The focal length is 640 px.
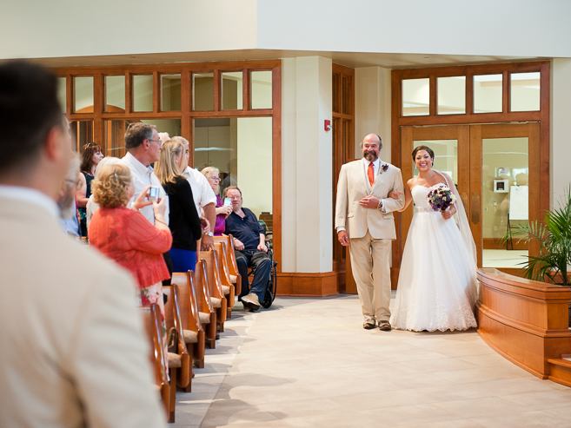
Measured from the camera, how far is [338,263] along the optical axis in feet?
31.1

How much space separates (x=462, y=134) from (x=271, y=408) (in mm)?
6678

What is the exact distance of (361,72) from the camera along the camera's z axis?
9649 mm

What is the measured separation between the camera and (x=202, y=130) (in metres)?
9.38

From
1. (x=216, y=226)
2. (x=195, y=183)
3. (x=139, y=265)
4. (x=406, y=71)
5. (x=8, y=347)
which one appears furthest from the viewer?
(x=406, y=71)

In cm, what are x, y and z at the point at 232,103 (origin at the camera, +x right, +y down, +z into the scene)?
(-76, -158, 926)

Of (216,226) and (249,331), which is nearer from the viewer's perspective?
(249,331)

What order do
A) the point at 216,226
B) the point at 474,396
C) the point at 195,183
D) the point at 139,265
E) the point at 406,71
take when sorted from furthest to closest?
1. the point at 406,71
2. the point at 216,226
3. the point at 195,183
4. the point at 474,396
5. the point at 139,265

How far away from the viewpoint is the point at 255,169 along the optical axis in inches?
366

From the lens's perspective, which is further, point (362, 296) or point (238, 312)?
point (238, 312)

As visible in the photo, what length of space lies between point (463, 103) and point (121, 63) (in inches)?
199

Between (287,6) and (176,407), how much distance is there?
6.01 metres

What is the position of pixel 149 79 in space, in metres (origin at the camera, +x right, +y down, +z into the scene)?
(-2.00, -1.97, 9.47)

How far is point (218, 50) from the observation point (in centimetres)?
862

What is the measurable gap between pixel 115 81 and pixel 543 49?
6111mm

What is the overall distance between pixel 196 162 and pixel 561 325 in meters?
6.10

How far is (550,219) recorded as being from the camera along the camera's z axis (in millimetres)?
6282

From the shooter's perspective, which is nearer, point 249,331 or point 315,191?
point 249,331

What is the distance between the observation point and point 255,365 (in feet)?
16.4

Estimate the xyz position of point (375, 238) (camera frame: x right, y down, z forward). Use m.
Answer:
(0.90, 0.24, 6.42)

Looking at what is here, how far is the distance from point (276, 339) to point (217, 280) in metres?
0.79

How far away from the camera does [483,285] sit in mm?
6100

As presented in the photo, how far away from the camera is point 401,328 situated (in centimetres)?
643
